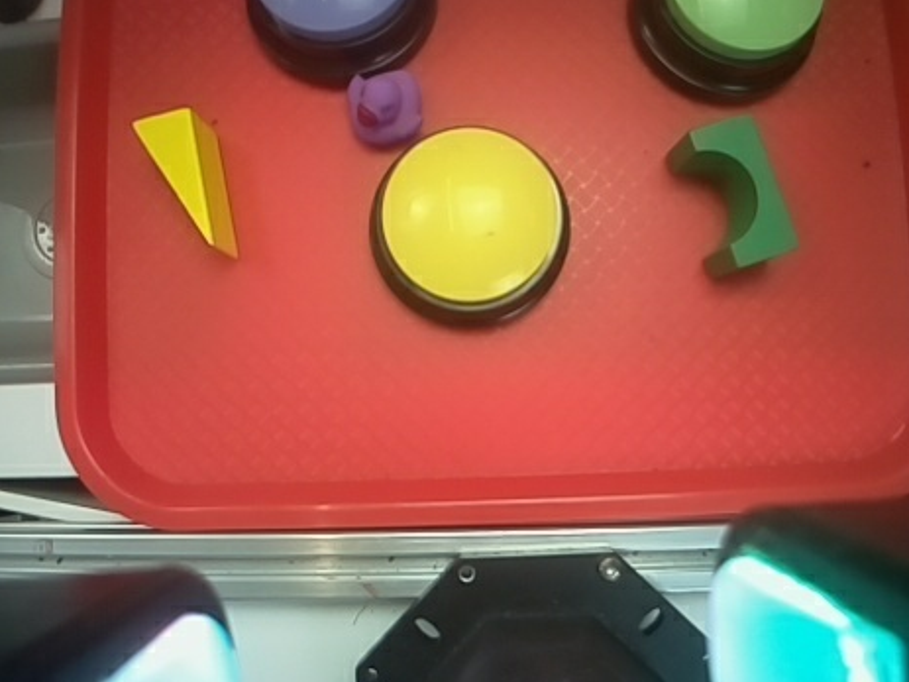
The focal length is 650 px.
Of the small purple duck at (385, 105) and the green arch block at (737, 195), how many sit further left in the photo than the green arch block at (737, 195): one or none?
One
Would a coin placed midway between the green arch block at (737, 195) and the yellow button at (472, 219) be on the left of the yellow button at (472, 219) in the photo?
No
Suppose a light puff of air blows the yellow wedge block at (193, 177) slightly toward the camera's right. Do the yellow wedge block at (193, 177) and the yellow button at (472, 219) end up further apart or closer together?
Closer together
